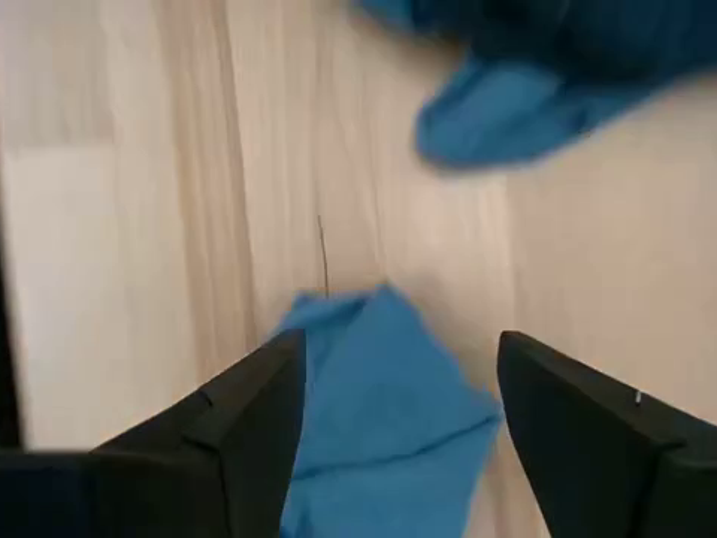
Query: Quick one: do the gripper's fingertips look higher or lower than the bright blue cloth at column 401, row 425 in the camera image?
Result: The gripper's fingertips are higher in the camera image.
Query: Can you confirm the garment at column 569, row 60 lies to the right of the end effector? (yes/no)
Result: yes
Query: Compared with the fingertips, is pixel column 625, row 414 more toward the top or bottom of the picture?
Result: Pixel column 625, row 414 is closer to the bottom edge than the fingertips.
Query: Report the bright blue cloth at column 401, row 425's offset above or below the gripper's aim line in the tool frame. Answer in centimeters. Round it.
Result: It's 5 centimeters down.
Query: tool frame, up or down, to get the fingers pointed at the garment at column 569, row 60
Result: Move up.
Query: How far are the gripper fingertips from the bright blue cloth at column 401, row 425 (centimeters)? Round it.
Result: Roughly 7 centimeters.
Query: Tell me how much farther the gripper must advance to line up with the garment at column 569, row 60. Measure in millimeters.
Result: I'd say 81 millimeters.
